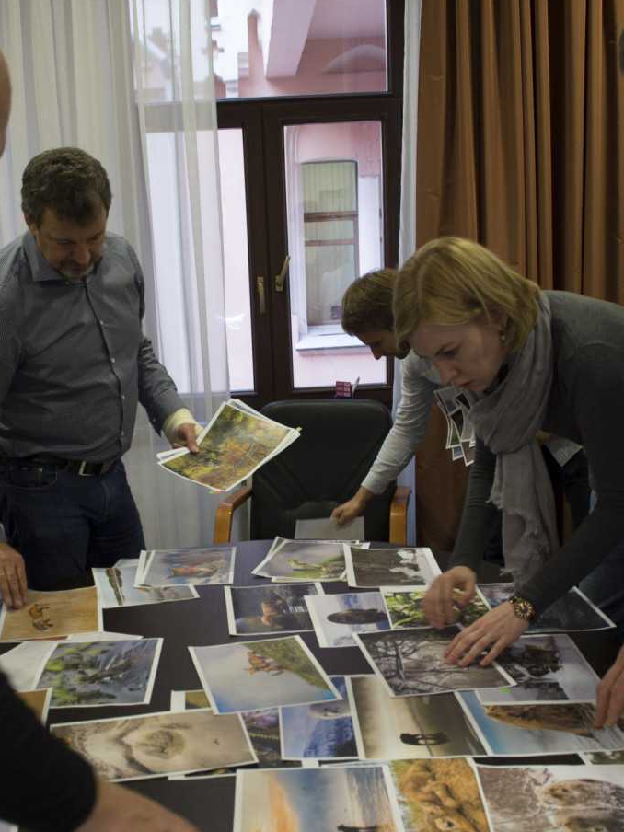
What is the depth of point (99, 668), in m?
1.528
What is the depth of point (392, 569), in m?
2.035
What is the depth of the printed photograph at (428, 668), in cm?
149.0
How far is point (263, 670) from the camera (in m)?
1.479
